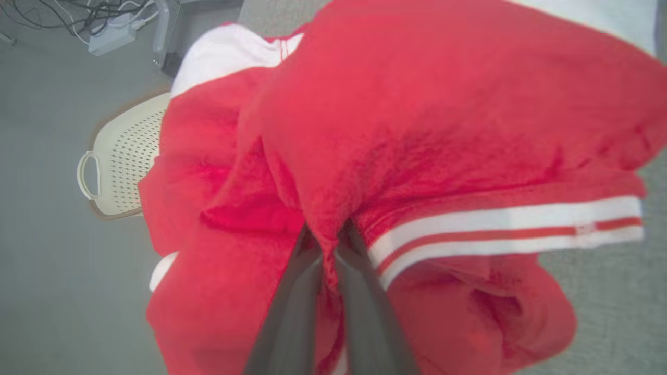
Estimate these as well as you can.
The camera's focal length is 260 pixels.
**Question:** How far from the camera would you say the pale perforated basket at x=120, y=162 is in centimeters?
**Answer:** 59.3

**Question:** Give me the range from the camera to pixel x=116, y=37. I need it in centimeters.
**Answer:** 76.1

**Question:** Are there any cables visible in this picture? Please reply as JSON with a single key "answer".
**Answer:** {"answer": "yes"}

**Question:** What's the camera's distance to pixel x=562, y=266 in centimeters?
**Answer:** 11.8

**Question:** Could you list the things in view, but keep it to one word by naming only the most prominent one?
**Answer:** Clothing

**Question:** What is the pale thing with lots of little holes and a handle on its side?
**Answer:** It is a plastic basket.

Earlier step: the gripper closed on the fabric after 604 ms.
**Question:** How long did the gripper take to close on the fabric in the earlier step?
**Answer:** The gripper took 604 ms to close on the fabric.

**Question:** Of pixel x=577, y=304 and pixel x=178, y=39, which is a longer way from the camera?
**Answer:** pixel x=178, y=39

